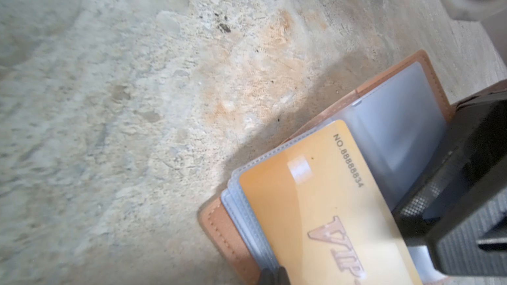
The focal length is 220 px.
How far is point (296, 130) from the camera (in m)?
0.13
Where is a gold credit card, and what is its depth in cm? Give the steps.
Position in the image: (324, 217)
Edges: (279, 262), (388, 208)
Size in the image = sqrt((388 - 279)^2 + (262 - 208)^2) = 122 px
Physical size: about 5.1 cm
Distance = focal length * physical size / size in the image = 220 * 5.1 / 122 = 9.2 cm
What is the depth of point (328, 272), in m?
0.09
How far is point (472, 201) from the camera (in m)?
0.08
